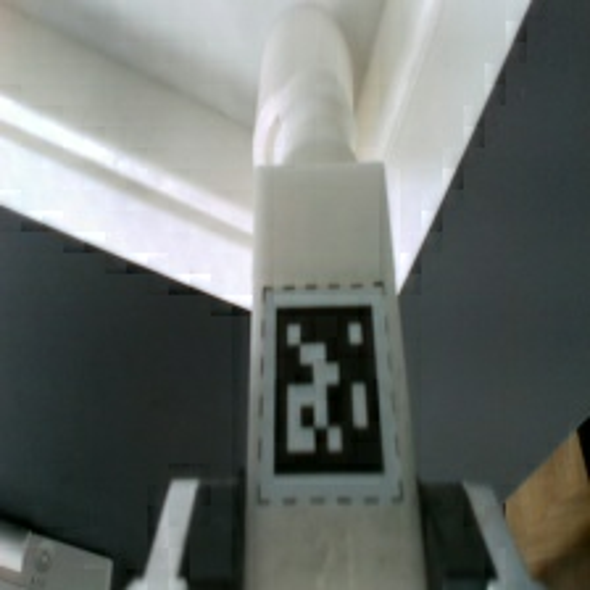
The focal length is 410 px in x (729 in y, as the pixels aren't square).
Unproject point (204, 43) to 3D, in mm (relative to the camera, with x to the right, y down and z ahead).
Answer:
(-34, -50, 150)

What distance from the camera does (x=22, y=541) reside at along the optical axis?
0.361 m

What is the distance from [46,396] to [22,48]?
0.526ft

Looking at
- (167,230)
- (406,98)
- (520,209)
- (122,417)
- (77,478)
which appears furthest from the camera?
(77,478)

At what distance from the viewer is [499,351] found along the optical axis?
21.9 cm

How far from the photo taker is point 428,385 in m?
0.235

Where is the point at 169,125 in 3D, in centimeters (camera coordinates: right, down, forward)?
(-4.8, -3.5, 15.6)

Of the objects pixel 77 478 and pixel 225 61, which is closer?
pixel 225 61

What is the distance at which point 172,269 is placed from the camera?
160 mm

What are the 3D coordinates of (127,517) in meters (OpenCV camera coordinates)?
(-0.139, 0.104, 0.340)

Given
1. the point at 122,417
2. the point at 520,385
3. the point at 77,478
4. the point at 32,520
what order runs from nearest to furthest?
the point at 520,385, the point at 122,417, the point at 77,478, the point at 32,520

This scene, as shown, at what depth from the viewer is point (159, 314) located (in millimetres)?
221

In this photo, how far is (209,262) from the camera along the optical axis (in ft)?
0.514

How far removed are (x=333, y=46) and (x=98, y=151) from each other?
0.083 meters

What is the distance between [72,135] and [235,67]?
58 mm

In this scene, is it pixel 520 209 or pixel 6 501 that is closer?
pixel 520 209

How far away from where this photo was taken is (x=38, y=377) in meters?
0.255

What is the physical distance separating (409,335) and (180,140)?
0.418ft

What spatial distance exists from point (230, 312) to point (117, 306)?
0.060 metres

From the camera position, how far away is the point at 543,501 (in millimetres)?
1885

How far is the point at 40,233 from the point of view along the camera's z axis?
198 millimetres

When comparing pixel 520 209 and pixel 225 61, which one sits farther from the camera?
pixel 520 209

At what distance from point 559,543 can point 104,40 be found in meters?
2.446
